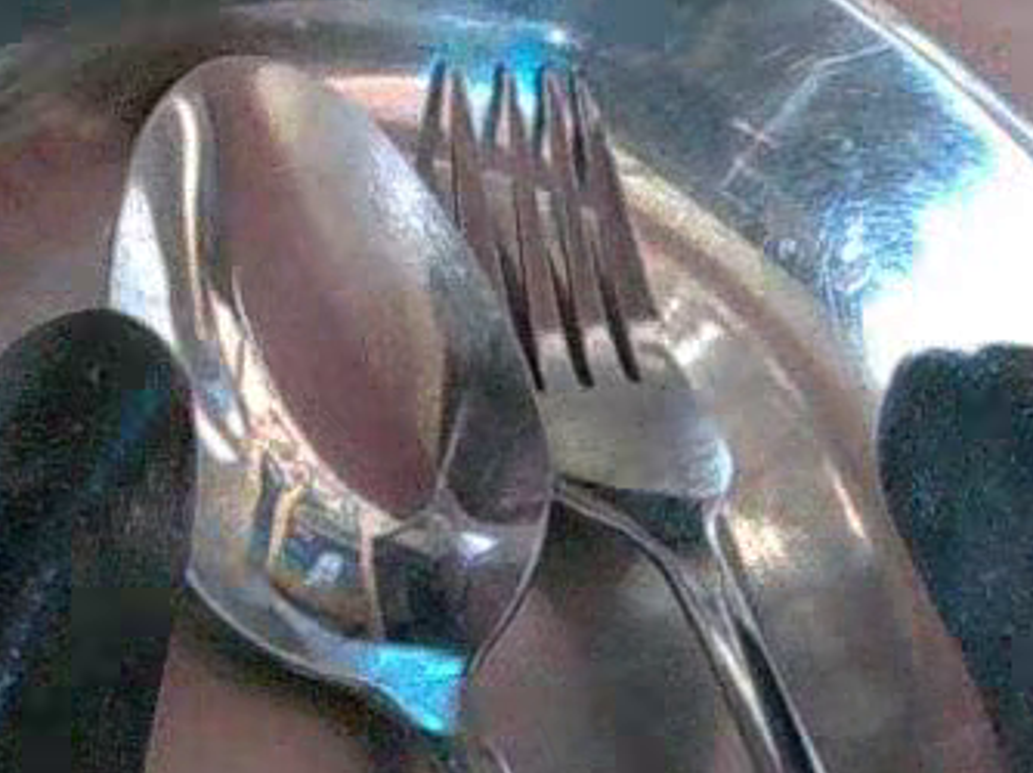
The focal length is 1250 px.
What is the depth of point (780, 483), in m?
0.14
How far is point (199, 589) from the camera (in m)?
0.11
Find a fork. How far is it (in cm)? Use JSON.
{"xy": [635, 446], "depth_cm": 13.9}
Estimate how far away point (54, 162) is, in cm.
13.6
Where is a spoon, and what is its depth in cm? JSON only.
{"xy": [375, 449], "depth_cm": 12.0}
